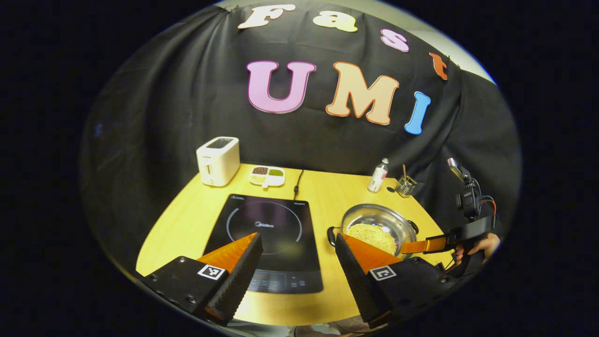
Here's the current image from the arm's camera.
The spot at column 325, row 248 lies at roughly 14.3 inches from the camera.
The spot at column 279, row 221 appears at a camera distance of 15.2 inches.
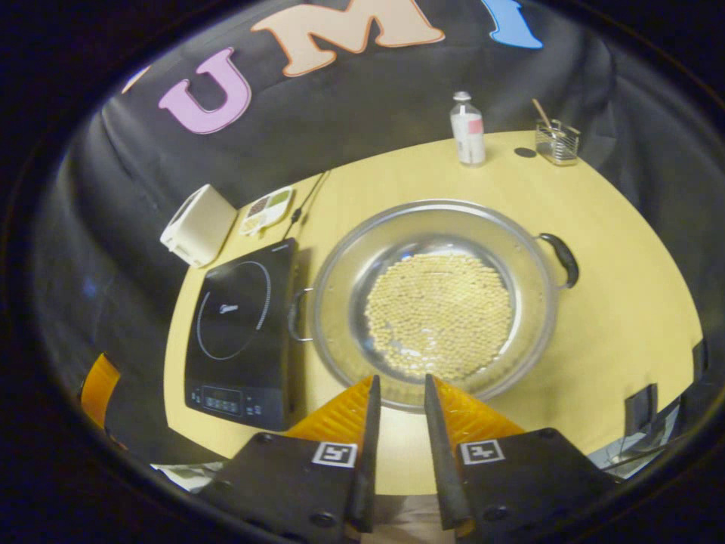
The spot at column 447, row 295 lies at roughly 12.0 inches from the camera.
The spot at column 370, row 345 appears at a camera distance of 12.1 inches.
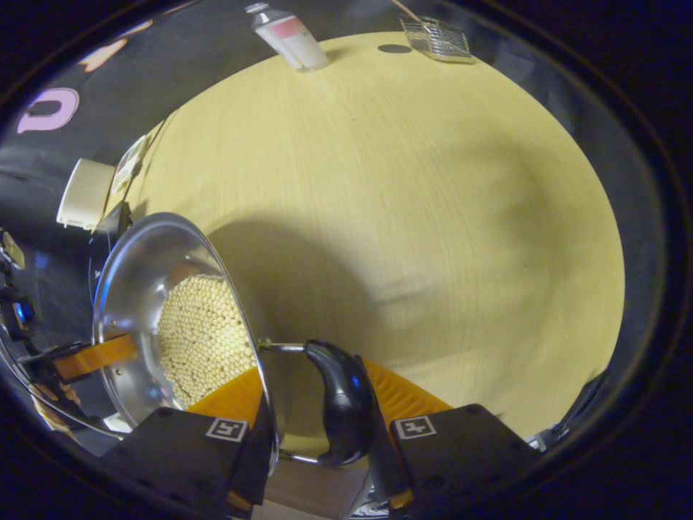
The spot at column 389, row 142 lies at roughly 7.9 inches from the camera.
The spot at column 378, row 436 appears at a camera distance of 2.4 inches.
